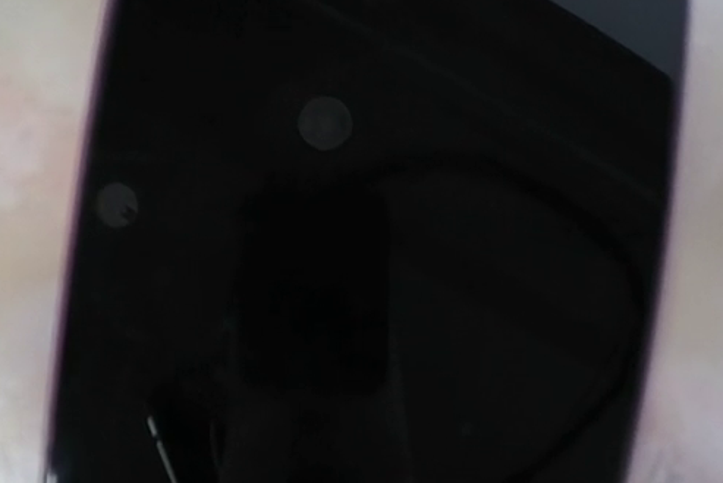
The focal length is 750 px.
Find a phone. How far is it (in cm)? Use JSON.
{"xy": [377, 178], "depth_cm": 8.4}
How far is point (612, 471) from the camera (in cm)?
9.1
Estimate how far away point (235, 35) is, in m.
0.08
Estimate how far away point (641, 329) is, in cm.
9.0
